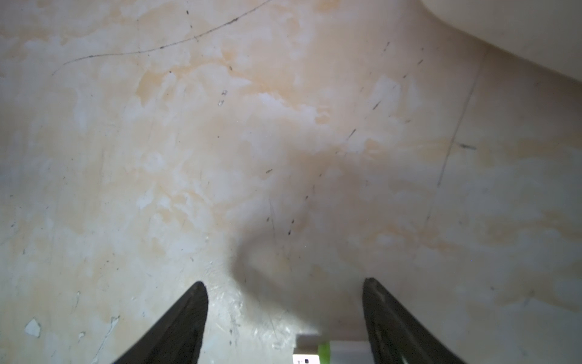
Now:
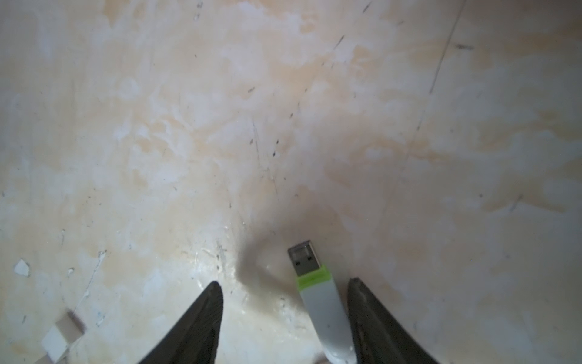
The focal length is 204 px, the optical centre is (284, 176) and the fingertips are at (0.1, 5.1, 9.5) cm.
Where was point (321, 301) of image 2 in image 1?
out of view
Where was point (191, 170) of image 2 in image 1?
[209, 242]
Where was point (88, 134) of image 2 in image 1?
[112, 201]
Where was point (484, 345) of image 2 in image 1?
out of view
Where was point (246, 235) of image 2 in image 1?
[260, 311]
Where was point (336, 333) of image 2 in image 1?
out of view
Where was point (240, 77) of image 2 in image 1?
[259, 159]
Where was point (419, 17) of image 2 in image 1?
[425, 117]
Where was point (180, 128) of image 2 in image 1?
[200, 202]
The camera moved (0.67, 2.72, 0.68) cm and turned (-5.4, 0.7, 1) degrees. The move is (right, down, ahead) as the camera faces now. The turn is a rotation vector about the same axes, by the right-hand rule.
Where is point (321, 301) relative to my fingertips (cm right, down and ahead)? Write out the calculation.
In image 1: out of view, so can't triangulate
Depth ≈ 9.4 cm
Right of the camera ≈ 1.7 cm
Down from the camera ≈ 5.4 cm
Offset = (right, down, depth) - fingertips = (1.7, 5.4, 9.4) - (0.1, 5.1, 9.5) = (1.6, 0.3, -0.1) cm
Would closing now pinch that exact spot? yes
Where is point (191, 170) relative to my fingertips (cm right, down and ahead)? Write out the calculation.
In image 1: (209, 242)
Lens distortion: small, but non-square pixels can throw off triangulation
Depth ≈ 10.9 cm
Right of the camera = (x - centre x) · depth / focal length = (191 - 284) · 10.9 / 204 = -5.0 cm
Down from the camera = (y - centre y) · depth / focal length = (170 - 176) · 10.9 / 204 = -0.3 cm
Offset = (right, down, depth) - fingertips = (-5.0, -0.3, 10.9) - (0.1, 5.1, 9.5) = (-5.1, -5.4, 1.4) cm
Would closing now pinch that exact spot? no
